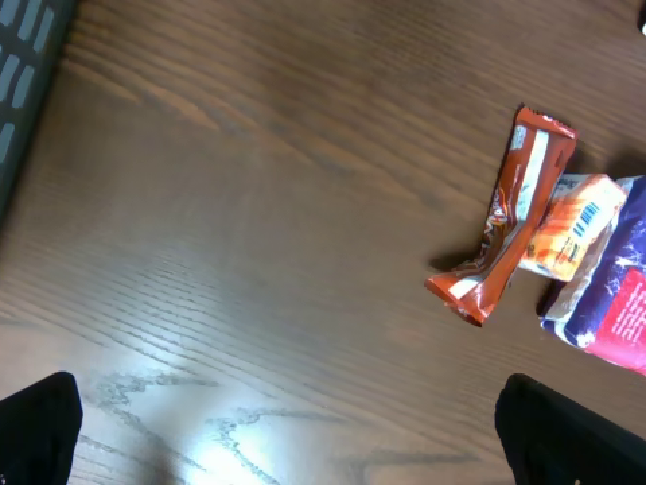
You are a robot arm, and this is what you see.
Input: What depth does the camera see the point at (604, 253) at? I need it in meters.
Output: 0.322 m
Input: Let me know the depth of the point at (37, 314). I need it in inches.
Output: 12.4 in
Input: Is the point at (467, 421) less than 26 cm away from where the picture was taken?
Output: nope
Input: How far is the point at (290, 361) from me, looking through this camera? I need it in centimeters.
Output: 34.6 cm
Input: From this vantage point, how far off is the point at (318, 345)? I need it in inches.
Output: 13.7 in
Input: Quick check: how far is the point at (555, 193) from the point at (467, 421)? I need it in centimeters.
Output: 19.5 cm
